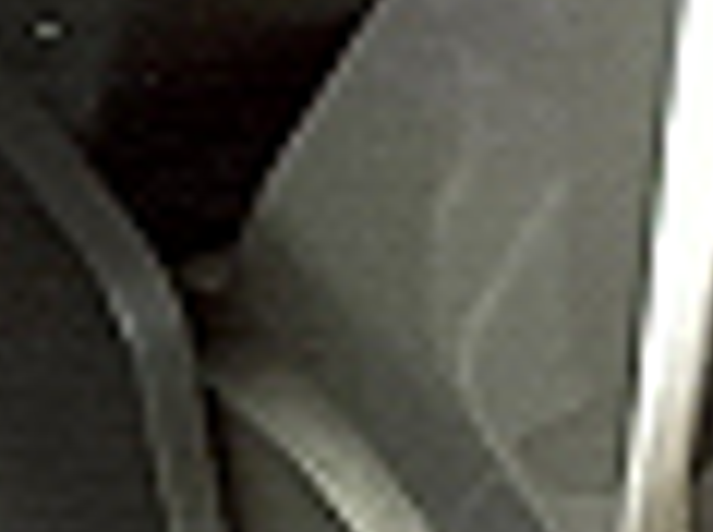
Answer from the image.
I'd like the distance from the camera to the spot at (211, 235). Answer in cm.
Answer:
20.0 centimeters
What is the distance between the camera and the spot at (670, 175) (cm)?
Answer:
12.7 centimeters
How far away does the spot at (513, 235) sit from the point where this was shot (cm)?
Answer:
13.9 centimeters
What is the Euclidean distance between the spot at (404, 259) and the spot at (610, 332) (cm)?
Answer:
2.9 centimeters
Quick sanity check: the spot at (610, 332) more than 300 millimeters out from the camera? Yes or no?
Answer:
No
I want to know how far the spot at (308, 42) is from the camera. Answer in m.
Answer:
0.260 meters
